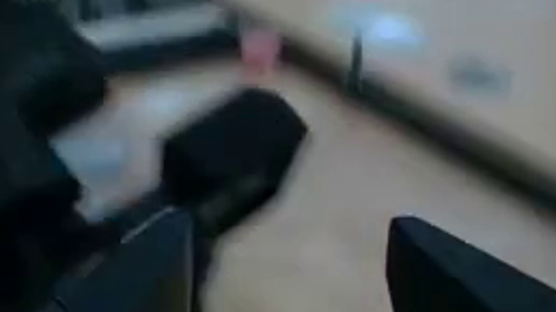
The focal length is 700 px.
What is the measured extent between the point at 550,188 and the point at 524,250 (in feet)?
0.30

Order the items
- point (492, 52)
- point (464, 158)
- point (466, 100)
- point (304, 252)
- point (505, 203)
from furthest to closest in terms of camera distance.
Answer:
point (492, 52) > point (466, 100) > point (464, 158) > point (505, 203) > point (304, 252)

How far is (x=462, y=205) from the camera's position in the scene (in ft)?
1.92

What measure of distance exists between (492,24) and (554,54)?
0.12 meters

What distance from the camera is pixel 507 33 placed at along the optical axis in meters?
0.95

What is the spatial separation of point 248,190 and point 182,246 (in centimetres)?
12.2

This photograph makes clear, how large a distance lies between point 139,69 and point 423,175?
35.6 centimetres

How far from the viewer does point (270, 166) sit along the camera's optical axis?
210 mm

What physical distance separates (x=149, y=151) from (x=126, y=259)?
1.853ft

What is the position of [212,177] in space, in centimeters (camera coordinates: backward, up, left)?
(-19.8, -0.6, 1.9)

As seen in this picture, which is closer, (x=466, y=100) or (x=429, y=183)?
(x=429, y=183)

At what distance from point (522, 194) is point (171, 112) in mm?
340

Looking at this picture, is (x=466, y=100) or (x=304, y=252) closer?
(x=304, y=252)

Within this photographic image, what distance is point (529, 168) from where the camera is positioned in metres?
0.62

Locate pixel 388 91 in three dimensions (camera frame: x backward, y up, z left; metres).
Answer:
(-0.746, 0.069, -0.116)

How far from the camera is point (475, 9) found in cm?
104.9

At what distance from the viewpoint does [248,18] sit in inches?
35.48

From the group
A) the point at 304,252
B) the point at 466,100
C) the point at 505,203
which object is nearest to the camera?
the point at 304,252

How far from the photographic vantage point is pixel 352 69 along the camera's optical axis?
30.33 inches

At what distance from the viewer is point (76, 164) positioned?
0.62m

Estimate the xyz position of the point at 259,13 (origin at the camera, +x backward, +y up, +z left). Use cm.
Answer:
(-99.9, 20.4, 2.7)

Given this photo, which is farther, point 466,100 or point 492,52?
point 492,52

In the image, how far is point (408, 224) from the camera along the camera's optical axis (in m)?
0.10
